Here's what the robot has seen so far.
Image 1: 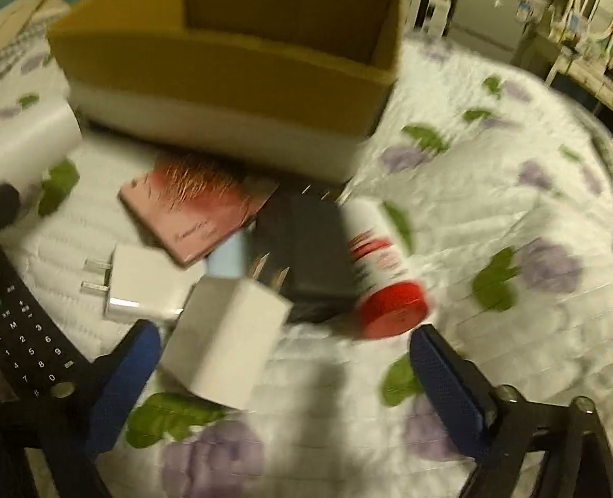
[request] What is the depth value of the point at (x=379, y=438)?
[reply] The point at (x=379, y=438) appears at a camera distance of 0.124 meters.
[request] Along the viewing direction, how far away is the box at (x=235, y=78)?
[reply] The box at (x=235, y=78) is at a depth of 0.133 meters.
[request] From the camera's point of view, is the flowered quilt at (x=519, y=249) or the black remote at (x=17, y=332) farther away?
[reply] Of the black remote at (x=17, y=332) and the flowered quilt at (x=519, y=249), the one farther from the camera is the flowered quilt.
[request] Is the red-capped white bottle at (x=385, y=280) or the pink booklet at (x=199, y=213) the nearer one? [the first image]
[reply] Of the red-capped white bottle at (x=385, y=280) and the pink booklet at (x=199, y=213), the lower depth value goes to the red-capped white bottle.
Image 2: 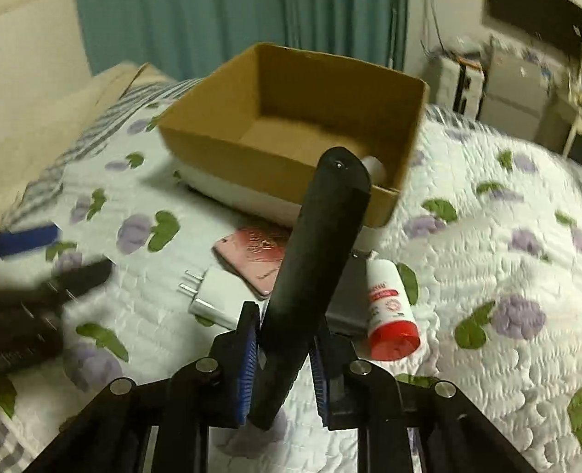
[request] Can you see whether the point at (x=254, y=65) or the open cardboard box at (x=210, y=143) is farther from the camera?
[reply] Seen from the camera, of the point at (x=254, y=65) and the open cardboard box at (x=210, y=143) the further one is the point at (x=254, y=65).
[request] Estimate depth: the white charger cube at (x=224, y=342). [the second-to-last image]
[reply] In camera coordinates, the white charger cube at (x=224, y=342) has a depth of 0.114 meters.
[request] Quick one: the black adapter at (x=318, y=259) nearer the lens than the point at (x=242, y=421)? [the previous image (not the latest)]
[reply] No
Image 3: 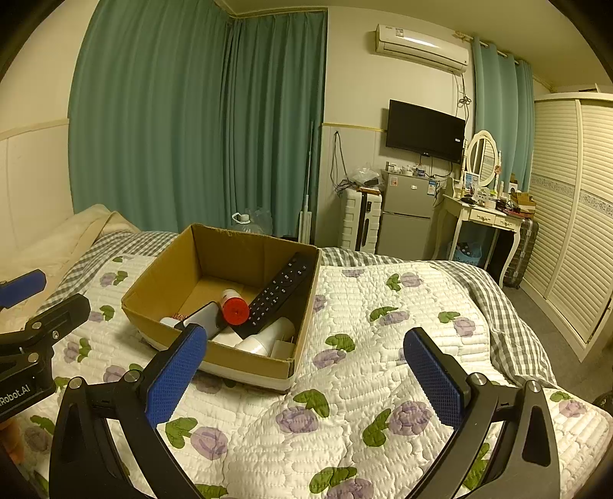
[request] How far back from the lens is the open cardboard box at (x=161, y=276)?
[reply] In camera coordinates, the open cardboard box at (x=161, y=276) has a depth of 0.287 meters.
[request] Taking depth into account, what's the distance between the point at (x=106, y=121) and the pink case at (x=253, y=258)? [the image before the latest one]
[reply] As the crow flies, the point at (x=106, y=121) to the pink case at (x=253, y=258) is 0.495 meters.
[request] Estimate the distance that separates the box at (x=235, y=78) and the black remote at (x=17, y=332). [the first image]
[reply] The real-world distance between the box at (x=235, y=78) and the black remote at (x=17, y=332) is approximately 0.165 meters.
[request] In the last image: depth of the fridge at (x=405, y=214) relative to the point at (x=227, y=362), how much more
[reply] The distance from the camera to the fridge at (x=405, y=214) minus the distance to the point at (x=227, y=362) comes out to 1.402 meters.
